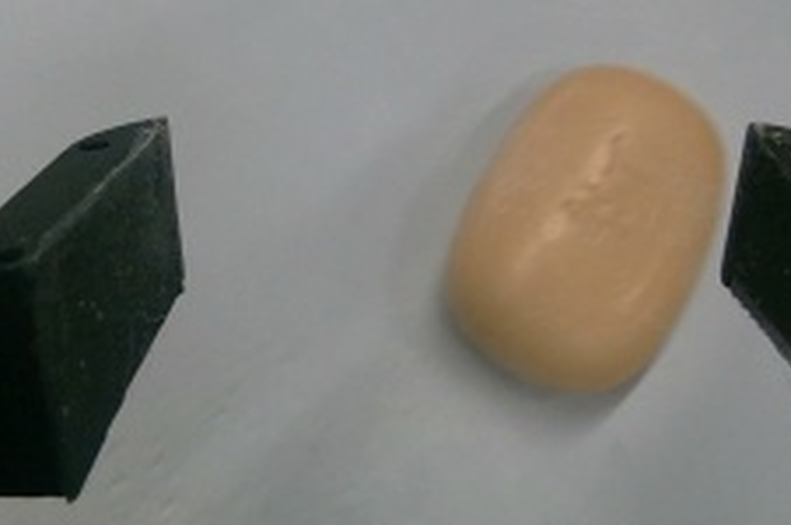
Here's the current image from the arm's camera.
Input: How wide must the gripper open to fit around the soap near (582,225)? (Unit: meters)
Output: 0.058 meters or so.
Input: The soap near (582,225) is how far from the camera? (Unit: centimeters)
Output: Close to 18.2 centimeters.
